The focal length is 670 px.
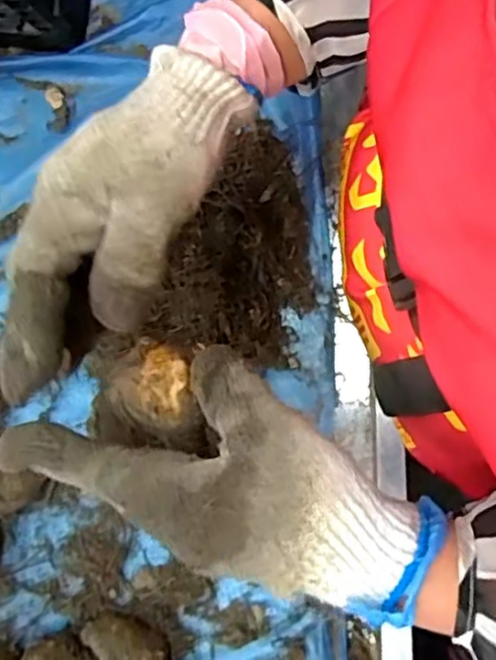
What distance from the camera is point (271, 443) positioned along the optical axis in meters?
0.30

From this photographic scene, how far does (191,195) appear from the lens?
31.0 cm

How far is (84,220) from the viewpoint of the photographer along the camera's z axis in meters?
0.31

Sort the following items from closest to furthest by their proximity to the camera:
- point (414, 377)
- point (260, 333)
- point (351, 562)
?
point (351, 562) < point (414, 377) < point (260, 333)

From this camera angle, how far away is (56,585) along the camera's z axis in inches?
19.92

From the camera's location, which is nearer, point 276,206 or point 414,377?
point 414,377

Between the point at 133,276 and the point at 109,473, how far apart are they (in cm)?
8.4

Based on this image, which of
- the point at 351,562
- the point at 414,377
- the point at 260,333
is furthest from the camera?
the point at 260,333

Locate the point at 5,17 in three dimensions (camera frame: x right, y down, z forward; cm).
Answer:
(-17.8, -23.5, 49.9)

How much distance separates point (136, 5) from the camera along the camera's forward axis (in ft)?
1.78

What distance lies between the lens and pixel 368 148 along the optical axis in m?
0.37

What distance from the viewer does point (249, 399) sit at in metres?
0.31

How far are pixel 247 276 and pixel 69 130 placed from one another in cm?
19.1

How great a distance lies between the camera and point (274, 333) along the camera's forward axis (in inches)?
19.49

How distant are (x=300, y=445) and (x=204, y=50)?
0.19 metres

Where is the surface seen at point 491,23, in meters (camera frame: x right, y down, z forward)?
(0.073, -0.092, 0.183)

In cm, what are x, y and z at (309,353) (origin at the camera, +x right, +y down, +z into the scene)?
(4.7, 1.5, 49.0)

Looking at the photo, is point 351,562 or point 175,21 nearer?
point 351,562

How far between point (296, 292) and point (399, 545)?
24.2 cm

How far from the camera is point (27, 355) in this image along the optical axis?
31.8 centimetres

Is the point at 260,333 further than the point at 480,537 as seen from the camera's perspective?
Yes

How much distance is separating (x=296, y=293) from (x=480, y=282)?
0.28 meters

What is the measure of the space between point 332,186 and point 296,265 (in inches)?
2.70
